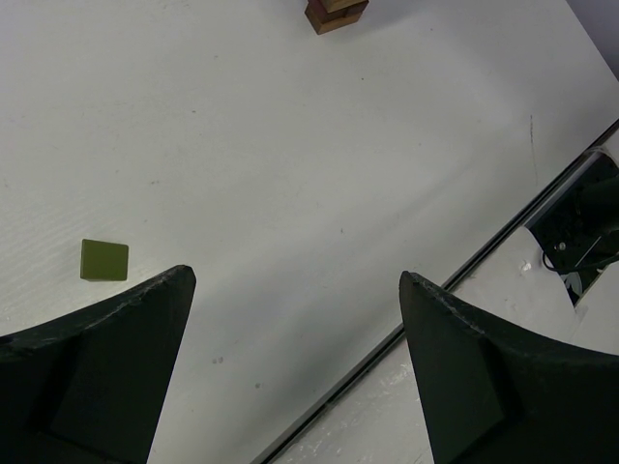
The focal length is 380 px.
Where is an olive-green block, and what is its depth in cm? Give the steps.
Pixel: (103, 260)
Edges: (82, 259), (128, 262)
Size in the image = sqrt((128 - 82)**2 + (262 - 259)**2) = 46 px
Real size ~ 3.5 cm
Depth = focal length * real size / size in the image = 380 * 3.5 / 46 = 28.9 cm
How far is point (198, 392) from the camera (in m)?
0.305
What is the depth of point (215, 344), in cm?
31.6
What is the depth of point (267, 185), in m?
0.359
